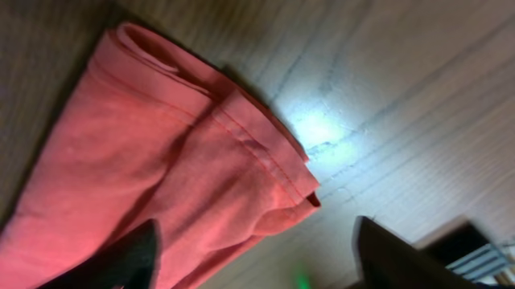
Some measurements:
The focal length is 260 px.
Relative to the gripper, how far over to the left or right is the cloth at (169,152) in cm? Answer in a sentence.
To be in line with the cloth at (169,152), the fingertips should slide 4.7 centimeters to the left.
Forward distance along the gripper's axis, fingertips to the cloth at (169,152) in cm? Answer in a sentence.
In the gripper's forward direction, the gap from the tips to the cloth at (169,152) measures 5.5 centimeters.
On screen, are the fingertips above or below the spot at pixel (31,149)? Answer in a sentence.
In the frame, the fingertips are below the spot at pixel (31,149).
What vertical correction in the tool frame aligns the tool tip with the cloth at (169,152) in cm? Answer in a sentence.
In the end effector frame, the vertical misalignment between the approach axis and the cloth at (169,152) is 0.8 centimeters up.
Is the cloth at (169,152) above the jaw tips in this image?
Yes.
